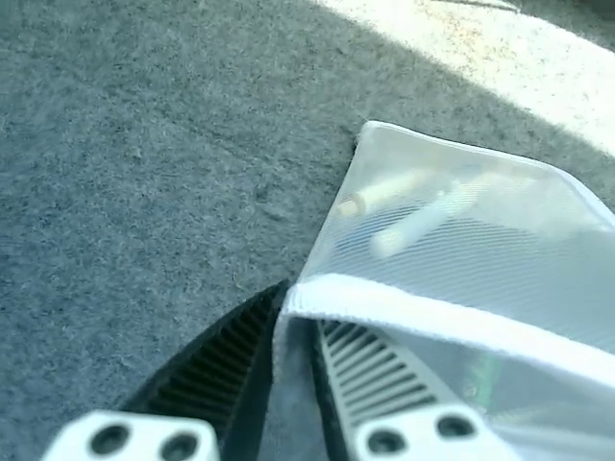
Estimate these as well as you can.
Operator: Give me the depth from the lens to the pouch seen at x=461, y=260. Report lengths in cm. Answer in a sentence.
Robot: Its depth is about 25.9 cm.
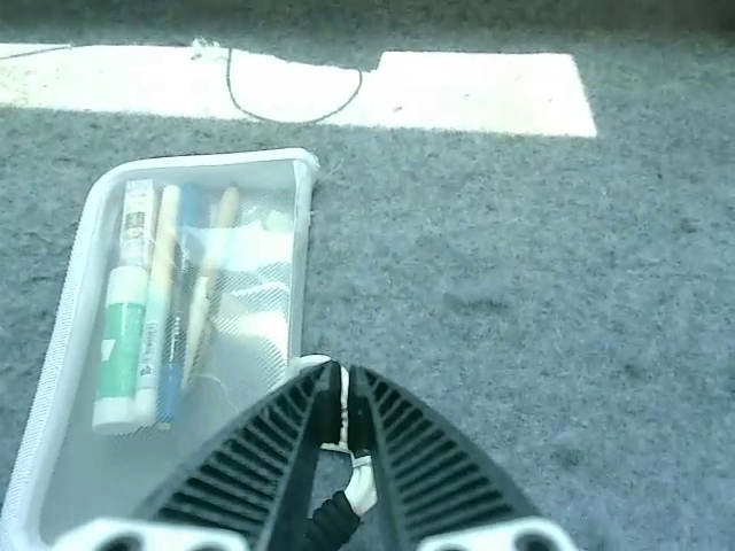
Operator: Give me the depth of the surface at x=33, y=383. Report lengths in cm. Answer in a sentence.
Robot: Its depth is about 25.3 cm.
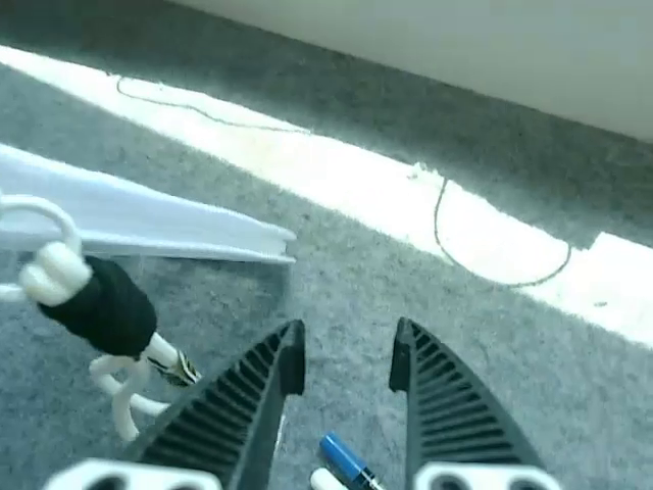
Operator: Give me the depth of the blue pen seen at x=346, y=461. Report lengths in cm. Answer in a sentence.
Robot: Its depth is about 22.8 cm.
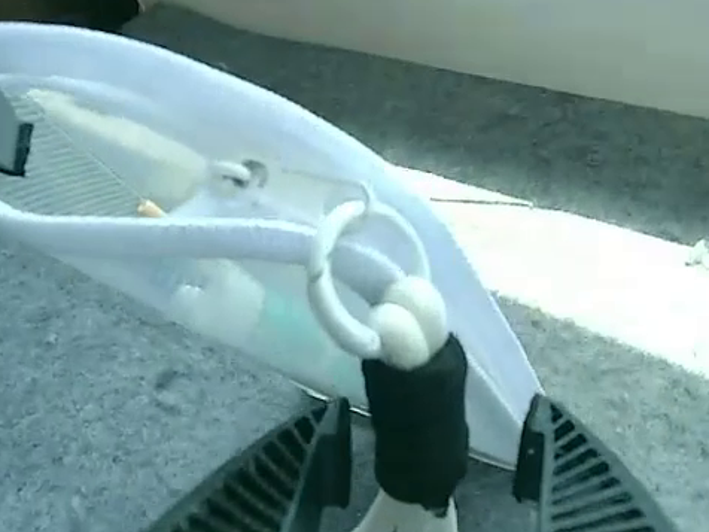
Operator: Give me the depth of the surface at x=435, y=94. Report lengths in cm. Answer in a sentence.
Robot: Its depth is about 48.9 cm.
